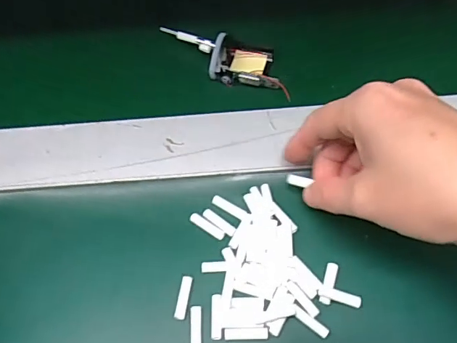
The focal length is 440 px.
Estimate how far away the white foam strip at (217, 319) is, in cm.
23.8
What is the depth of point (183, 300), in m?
0.24
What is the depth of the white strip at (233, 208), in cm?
26.7
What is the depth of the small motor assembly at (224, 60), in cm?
33.5
